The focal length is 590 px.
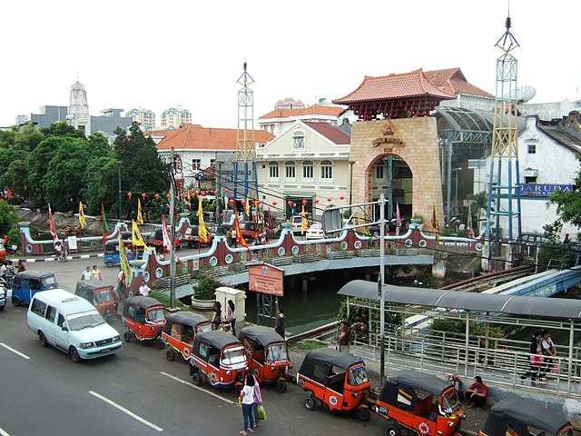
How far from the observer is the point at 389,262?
117 ft

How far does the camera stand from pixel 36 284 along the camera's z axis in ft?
80.6

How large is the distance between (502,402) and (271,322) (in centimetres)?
1740

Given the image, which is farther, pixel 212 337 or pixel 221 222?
pixel 221 222

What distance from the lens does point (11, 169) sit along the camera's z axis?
6369 cm

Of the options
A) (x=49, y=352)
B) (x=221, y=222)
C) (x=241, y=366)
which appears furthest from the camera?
(x=221, y=222)

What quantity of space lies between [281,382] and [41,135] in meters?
68.4

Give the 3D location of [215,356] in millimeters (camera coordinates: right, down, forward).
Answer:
(-2013, 3721, 15797)

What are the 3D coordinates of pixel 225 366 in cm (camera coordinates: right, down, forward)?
(-170, 390, 1543)

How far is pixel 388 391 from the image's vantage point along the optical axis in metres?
13.6

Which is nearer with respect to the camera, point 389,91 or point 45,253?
point 45,253

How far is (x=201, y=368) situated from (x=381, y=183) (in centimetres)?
3982

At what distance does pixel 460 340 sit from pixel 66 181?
45.8 m

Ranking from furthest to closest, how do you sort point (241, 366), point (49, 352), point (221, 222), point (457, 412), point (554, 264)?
point (221, 222)
point (554, 264)
point (49, 352)
point (241, 366)
point (457, 412)

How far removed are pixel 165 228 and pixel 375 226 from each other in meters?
22.5

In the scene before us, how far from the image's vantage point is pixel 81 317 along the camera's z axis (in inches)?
728

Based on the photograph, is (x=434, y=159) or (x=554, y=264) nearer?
(x=554, y=264)

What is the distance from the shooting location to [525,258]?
34.9 m

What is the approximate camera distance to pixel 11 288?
89.0 ft

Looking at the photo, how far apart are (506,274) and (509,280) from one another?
4.60 feet

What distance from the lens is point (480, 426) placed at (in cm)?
1391

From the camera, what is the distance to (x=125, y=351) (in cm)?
1934

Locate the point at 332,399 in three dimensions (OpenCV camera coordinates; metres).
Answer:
(1.03, 4.43, 14.38)
